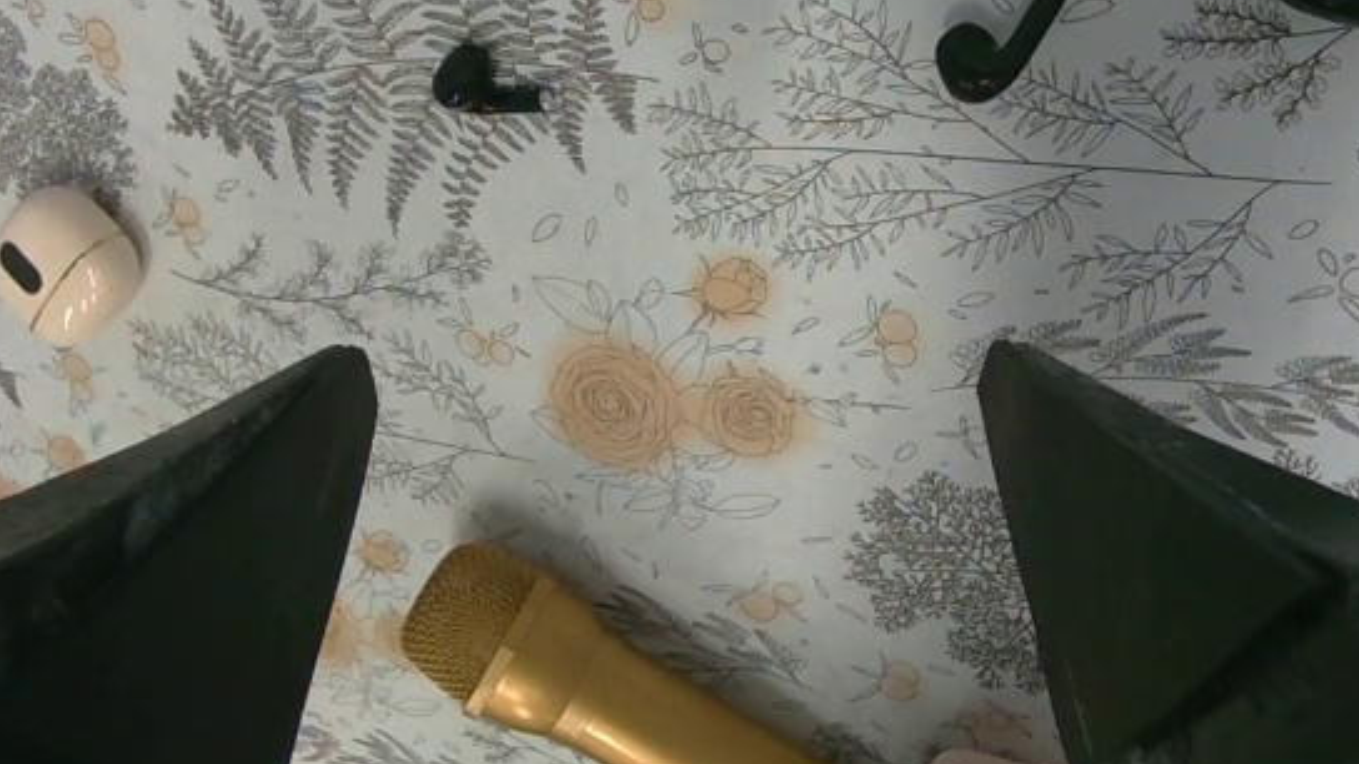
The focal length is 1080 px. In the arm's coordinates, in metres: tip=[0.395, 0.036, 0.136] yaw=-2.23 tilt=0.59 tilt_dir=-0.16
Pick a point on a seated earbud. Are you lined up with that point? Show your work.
Seated earbud: pixel (978, 68)
Going straight down, the gripper lands at: (848, 122)
Offset right in the image ≈ 0.031 m
Offset up in the image ≈ 0.017 m
Image right, in the arm's axes = (cos(yaw), sin(yaw)) = (cos(-2.23), sin(-2.23)) = (-0.612, -0.790)
Image up, in the arm's axes = (-sin(yaw), cos(yaw)) = (0.790, -0.612)
Move = offset right × image right + offset up × image up = 0.031 × (-0.612, -0.790) + 0.017 × (0.790, -0.612) = (-0.006, -0.035) m
Target = tip + move = (0.395, 0.036) + (-0.006, -0.035) = (0.389, 0.001) m
Distance to move = √((-0.006)² + (-0.035)²) = 0.036 m
Lined up (within 0.02 m)? 0.036 ≥ 0.02, so no
